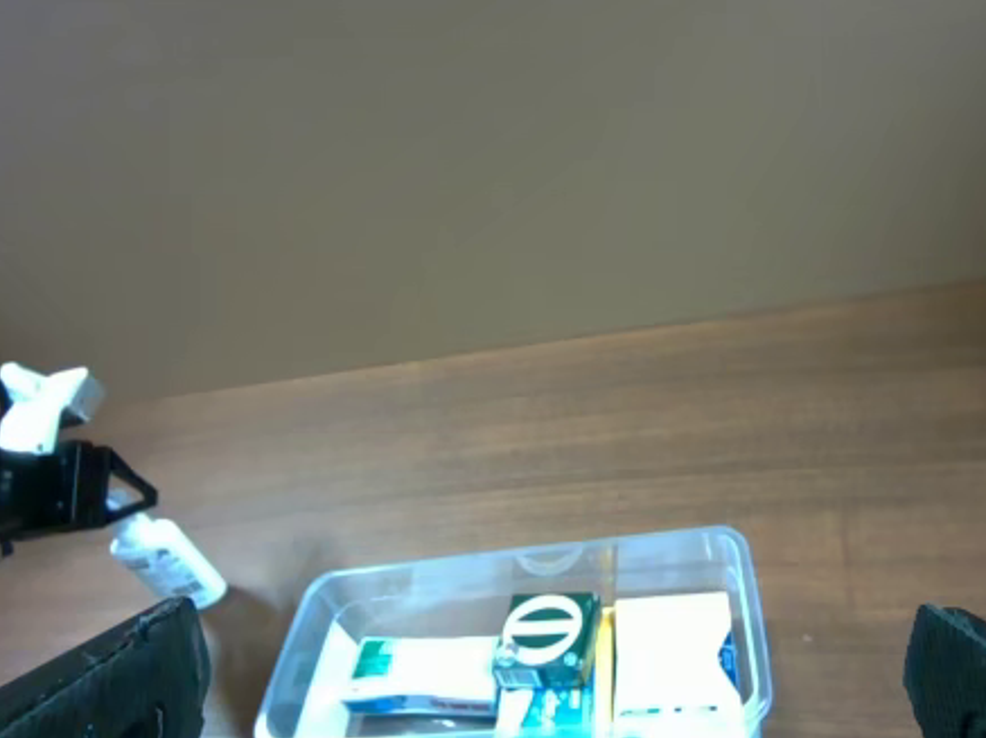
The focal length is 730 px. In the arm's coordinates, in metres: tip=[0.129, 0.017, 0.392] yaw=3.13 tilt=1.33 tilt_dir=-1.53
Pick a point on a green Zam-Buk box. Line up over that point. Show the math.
Green Zam-Buk box: pixel (549, 630)
Where the gripper would land: below the image
Offset right in the image ≈ -0.103 m
Offset up in the image ≈ 0.224 m
Image right, in the arm's axes = (cos(yaw), sin(yaw)) = (cos(3.13), sin(3.13)) = (-1.000, 0.012)
Image up, in the arm's axes = (-sin(yaw), cos(yaw)) = (-0.012, -1.000)
Move = offset right · image right + offset up · image up = -0.103 · (-1.000, 0.012) + 0.224 · (-0.012, -1.000) = (0.100, -0.225) m
Target = tip + move = (0.129, 0.017) + (0.100, -0.225) = (0.229, -0.208) m
Length of the move = √(0.100² + (-0.225)²) = 0.246 m
Lined up before the move (within 0.02 m)? 0.246 ≥ 0.02, so no
